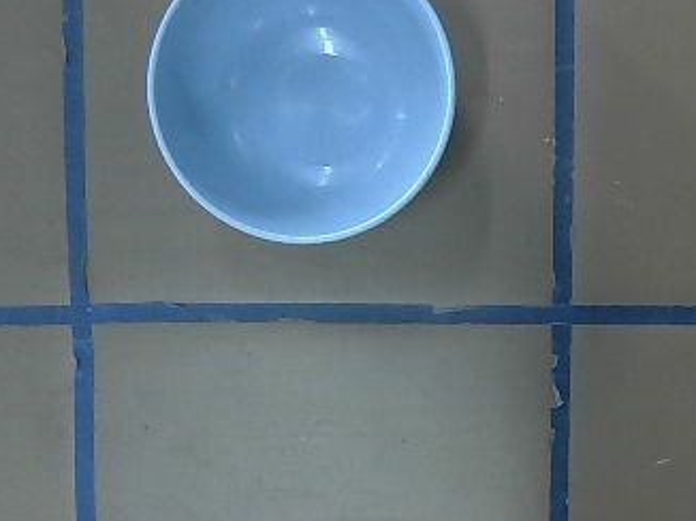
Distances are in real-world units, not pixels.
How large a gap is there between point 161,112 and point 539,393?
222 millimetres

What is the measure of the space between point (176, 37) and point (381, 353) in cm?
17.5

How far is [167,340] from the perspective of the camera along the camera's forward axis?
0.51 meters

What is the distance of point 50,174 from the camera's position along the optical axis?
52.1 centimetres

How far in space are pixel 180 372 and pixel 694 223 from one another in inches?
10.56

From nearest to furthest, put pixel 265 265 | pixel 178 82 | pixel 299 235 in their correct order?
pixel 299 235 → pixel 178 82 → pixel 265 265

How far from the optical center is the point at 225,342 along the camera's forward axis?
508 mm

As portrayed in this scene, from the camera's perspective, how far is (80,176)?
0.52 meters

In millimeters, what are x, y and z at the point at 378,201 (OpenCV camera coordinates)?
(14, -26, 453)

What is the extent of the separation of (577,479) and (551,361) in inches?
2.41

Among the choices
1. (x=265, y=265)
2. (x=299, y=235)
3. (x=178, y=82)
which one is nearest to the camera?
(x=299, y=235)

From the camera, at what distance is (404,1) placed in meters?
0.45

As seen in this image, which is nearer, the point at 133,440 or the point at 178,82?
the point at 178,82

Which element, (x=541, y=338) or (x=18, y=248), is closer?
(x=541, y=338)

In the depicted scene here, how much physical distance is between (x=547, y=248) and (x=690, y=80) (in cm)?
10.8

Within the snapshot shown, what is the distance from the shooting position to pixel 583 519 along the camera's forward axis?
48.2cm

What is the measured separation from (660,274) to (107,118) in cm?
28.5

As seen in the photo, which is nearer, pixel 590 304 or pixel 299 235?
pixel 299 235

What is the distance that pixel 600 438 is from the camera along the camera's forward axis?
0.48 meters

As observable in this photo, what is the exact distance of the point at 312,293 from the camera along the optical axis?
502 mm

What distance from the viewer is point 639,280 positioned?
48.0cm

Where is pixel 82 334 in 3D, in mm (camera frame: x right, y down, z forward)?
(-133, 38, 518)

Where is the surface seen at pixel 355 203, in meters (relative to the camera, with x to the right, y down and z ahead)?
(0.004, -0.026, 0.465)
